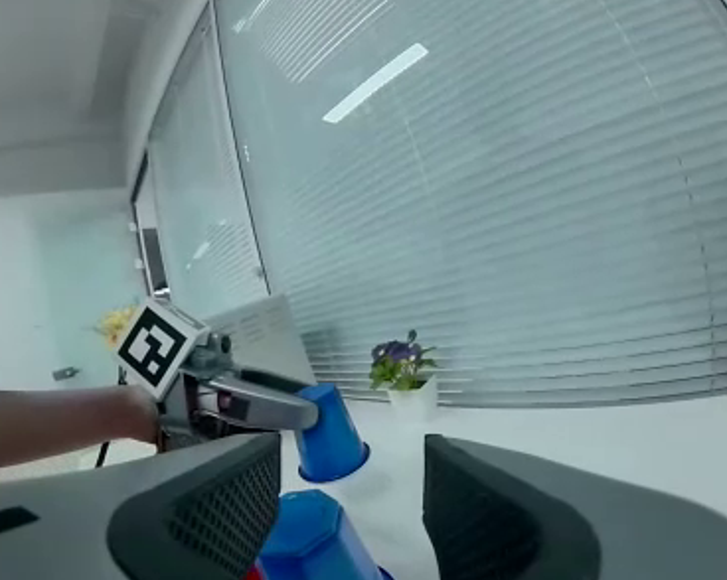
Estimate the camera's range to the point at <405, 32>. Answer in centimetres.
44.7 centimetres
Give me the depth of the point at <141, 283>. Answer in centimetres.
216.0 centimetres
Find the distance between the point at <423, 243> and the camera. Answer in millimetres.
527 millimetres
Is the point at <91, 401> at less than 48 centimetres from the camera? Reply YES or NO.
YES
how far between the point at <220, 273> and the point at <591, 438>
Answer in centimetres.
116.2 centimetres
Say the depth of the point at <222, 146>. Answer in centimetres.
92.2 centimetres
